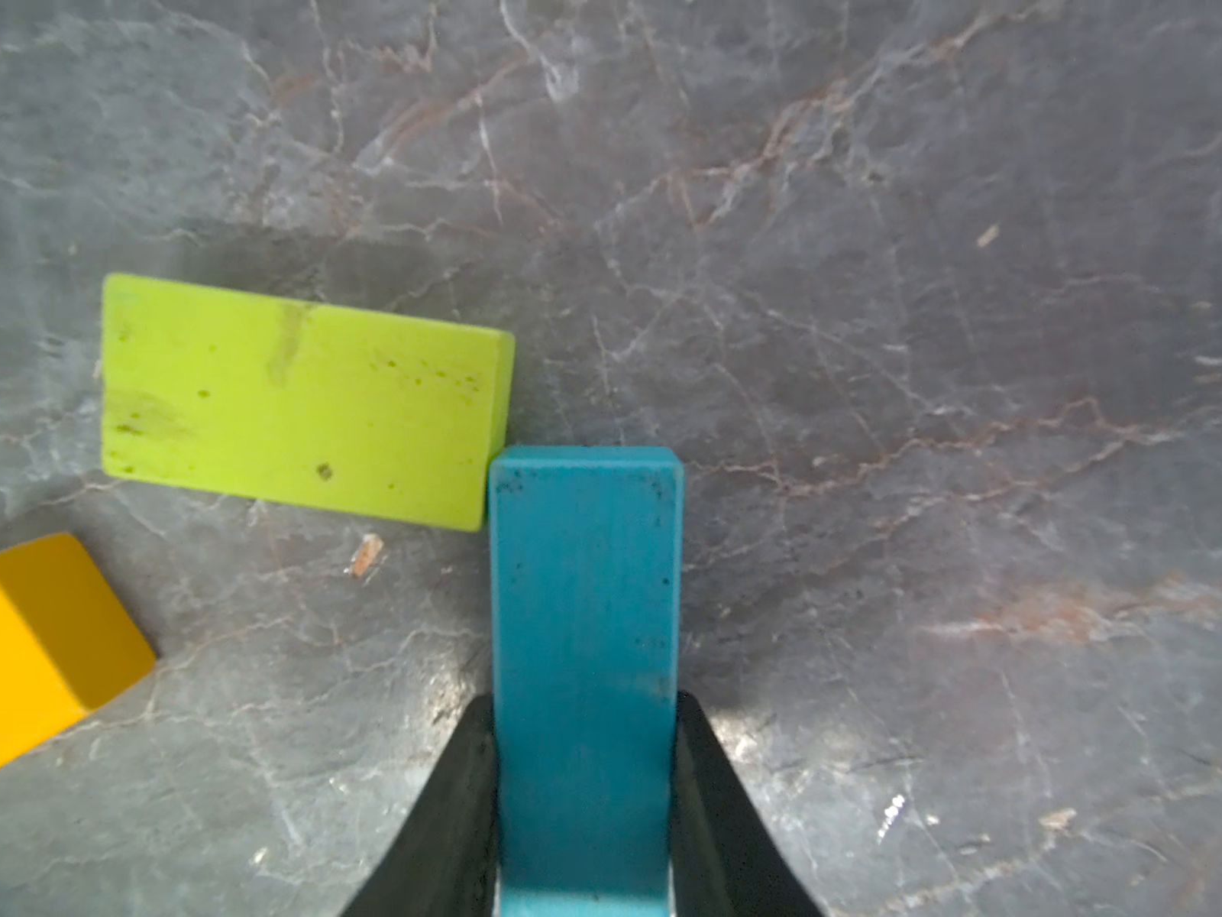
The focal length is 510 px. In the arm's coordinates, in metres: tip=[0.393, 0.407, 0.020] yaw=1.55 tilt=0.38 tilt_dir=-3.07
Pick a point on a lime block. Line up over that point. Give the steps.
Lime block: pixel (299, 402)
Where the gripper would land: (590, 737)
Gap right in the picture ≈ -0.046 m
Gap up in the picture ≈ 0.057 m
Picture right, in the arm's axes = (cos(yaw), sin(yaw)) = (cos(1.55), sin(1.55)) = (0.021, 1.000)
Picture up, in the arm's axes = (-sin(yaw), cos(yaw)) = (-1.000, 0.021)
Move = gap right × picture right + gap up × picture up = -0.046 × (0.021, 1.000) + 0.057 × (-1.000, 0.021) = (-0.058, -0.045) m
New position = tip + move = (0.393, 0.407) + (-0.058, -0.045) = (0.335, 0.362) m
Length of the move = √((-0.058)² + (-0.045)²) = 0.073 m
Lined up already (within 0.02 m)? 0.073 ≥ 0.02, so no
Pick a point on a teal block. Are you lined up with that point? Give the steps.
Teal block: pixel (585, 635)
Where the gripper would land: (590, 737)
Gap right in the picture ≈ -0.001 m
Gap up in the picture ≈ 0.025 m
Picture right, in the arm's axes = (cos(yaw), sin(yaw)) = (cos(1.55), sin(1.55)) = (0.021, 1.000)
Picture up, in the arm's axes = (-sin(yaw), cos(yaw)) = (-1.000, 0.021)
Move = gap right × picture right + gap up × picture up = -0.001 × (0.021, 1.000) + 0.025 × (-1.000, 0.021) = (-0.025, 0.000) m
New position = tip + move = (0.393, 0.407) + (-0.025, 0.000) = (0.368, 0.407) m
Length of the move = √((-0.025)² + 0.000²) = 0.025 m
Lined up (within 0.02 m)? 0.025 ≥ 0.02, so no
